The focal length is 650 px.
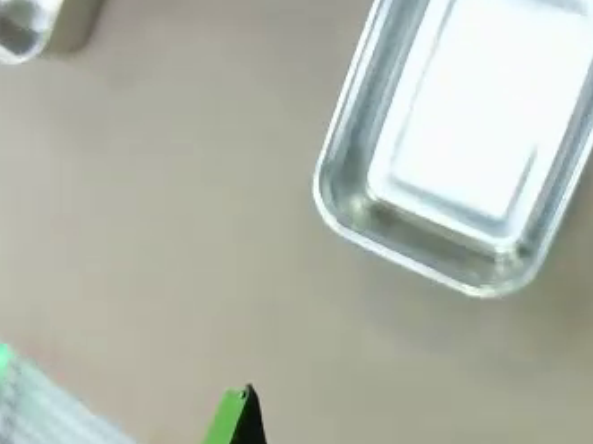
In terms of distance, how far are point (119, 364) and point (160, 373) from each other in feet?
0.148

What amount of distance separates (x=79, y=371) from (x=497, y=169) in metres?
0.398

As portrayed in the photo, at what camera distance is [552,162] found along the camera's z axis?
0.333 m

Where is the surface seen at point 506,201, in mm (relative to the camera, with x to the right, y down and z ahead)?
(116, -11, 349)

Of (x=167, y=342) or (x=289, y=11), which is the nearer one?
(x=289, y=11)

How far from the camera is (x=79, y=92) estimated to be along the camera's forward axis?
1.613ft

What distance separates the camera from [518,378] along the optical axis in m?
0.364

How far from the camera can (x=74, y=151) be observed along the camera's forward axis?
1.655ft

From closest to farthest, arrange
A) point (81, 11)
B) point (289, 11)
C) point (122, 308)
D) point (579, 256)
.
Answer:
point (579, 256) < point (289, 11) < point (81, 11) < point (122, 308)

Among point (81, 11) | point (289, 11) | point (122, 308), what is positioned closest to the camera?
point (289, 11)

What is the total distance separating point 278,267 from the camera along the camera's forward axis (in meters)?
0.429

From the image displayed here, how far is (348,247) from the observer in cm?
40.2

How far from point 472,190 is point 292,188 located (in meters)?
0.116

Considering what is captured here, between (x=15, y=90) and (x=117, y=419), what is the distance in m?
0.297

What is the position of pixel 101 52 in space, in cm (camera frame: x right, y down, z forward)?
(-15.1, -12.6, 47.2)

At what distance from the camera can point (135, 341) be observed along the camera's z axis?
19.97 inches

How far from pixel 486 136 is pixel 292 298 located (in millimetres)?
166

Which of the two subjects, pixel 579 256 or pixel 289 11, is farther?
pixel 289 11

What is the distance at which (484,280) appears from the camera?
0.358m

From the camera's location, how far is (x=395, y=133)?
0.374 metres

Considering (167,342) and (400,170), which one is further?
(167,342)

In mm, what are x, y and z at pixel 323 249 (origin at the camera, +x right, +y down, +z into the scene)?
(16, 18, 411)

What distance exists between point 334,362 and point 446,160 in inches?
6.06
